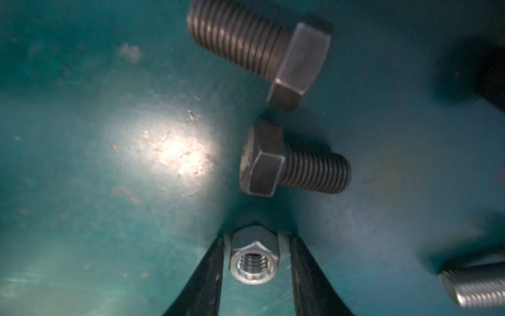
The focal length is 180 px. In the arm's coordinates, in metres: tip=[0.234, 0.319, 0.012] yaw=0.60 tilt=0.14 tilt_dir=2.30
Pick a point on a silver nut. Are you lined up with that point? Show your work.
Silver nut: pixel (254, 262)
Going straight down, the gripper lands at: (260, 255)
Gap right in the image ≈ -0.003 m
Gap up in the image ≈ -0.001 m
Image right, in the arm's axes = (cos(yaw), sin(yaw)) = (cos(0.60), sin(0.60)) = (0.825, 0.565)
Image up, in the arm's axes = (-sin(yaw), cos(yaw)) = (-0.565, 0.825)
Move = gap right * image right + gap up * image up = -0.003 * (0.825, 0.565) + (-0.001) * (-0.565, 0.825) = (-0.002, -0.003) m
Target = tip + move = (0.234, 0.319) + (-0.002, -0.003) = (0.232, 0.316) m
Distance to move = sqrt((-0.002)^2 + (-0.003)^2) = 0.004 m
Lined up (within 0.02 m)? 0.004 < 0.02, so yes
